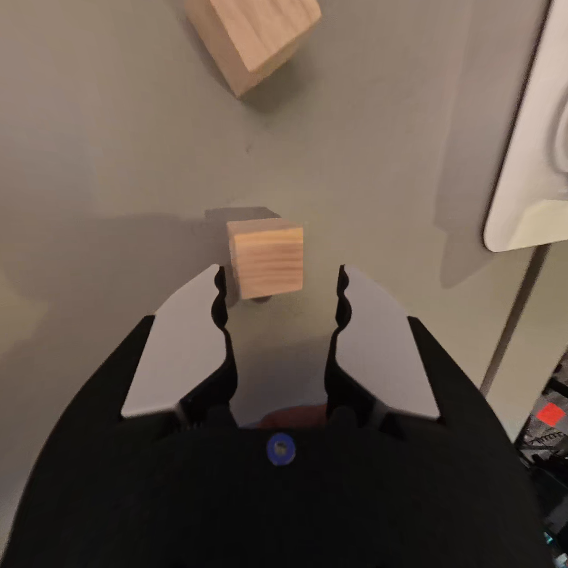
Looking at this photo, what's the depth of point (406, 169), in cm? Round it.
18 centimetres.
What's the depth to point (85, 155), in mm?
123 millimetres.
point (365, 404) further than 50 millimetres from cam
Yes.
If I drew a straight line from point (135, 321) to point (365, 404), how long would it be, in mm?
159 millimetres.
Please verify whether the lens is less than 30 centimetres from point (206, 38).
Yes.
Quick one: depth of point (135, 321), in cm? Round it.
16 centimetres.
